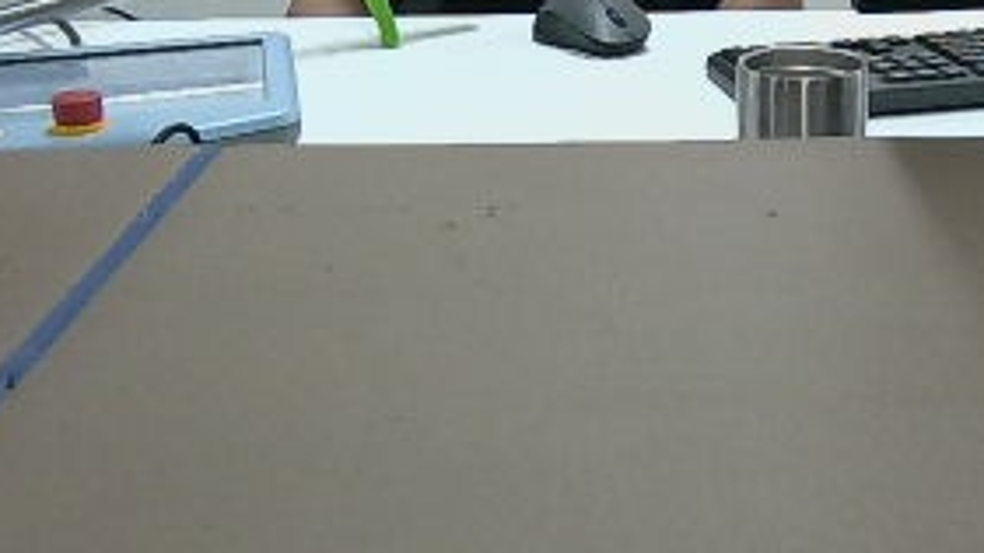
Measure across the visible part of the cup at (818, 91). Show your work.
Real size ≈ 5.5 cm
Edge pixels: (737, 91), (866, 91)
Apparent size = 866 − 737 = 129 px
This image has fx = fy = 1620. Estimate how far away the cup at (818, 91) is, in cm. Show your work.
Depth = focal length × real size / apparent size = 1620 × 5.5 / 129 = 69.1 cm
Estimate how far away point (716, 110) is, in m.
1.066
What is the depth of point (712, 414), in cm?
43.3
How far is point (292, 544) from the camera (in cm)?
37.3
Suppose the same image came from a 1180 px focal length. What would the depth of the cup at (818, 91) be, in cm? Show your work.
Depth = focal length × real size / apparent size = 1180 × 5.5 / 129 = 50.3 cm
